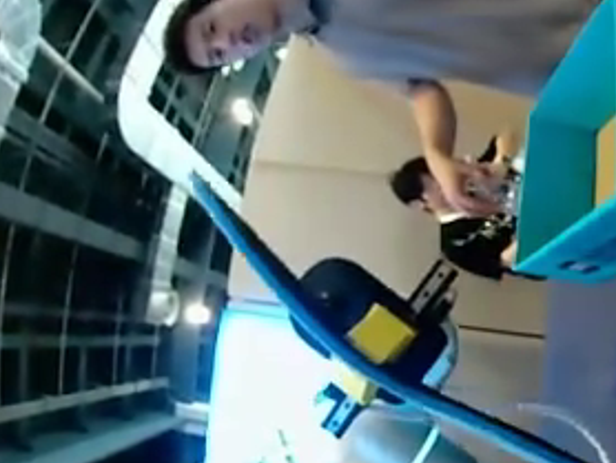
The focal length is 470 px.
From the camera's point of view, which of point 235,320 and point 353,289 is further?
point 235,320

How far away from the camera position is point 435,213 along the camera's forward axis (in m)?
2.00

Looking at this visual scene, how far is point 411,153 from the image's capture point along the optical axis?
2139 mm

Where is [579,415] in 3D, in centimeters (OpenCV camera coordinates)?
(43.1, 29.6, 61.8)

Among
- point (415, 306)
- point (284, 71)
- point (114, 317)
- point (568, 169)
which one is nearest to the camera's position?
point (415, 306)

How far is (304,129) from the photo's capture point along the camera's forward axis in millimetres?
2261

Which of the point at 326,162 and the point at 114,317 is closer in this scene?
the point at 326,162

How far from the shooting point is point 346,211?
214.3cm

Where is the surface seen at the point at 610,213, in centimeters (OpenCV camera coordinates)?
(28.0, -2.7, 37.6)

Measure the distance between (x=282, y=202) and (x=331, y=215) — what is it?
0.805ft

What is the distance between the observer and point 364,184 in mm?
2150

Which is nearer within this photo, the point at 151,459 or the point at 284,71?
the point at 284,71

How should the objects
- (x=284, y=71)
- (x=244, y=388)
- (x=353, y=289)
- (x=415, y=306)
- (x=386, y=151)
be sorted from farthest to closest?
(x=284, y=71) > (x=386, y=151) > (x=244, y=388) > (x=353, y=289) > (x=415, y=306)

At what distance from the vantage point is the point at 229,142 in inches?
238.37

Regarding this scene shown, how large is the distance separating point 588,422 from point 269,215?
5.842ft

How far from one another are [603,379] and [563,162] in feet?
1.27

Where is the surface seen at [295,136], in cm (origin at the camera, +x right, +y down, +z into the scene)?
(-8.0, -45.9, 226.2)

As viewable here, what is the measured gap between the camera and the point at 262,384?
1.90m

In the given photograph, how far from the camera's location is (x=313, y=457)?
1770 mm

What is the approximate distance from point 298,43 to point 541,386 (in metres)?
2.11

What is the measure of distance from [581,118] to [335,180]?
151.5cm

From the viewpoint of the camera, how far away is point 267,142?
228.2 centimetres

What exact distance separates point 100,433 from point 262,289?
4.42 metres
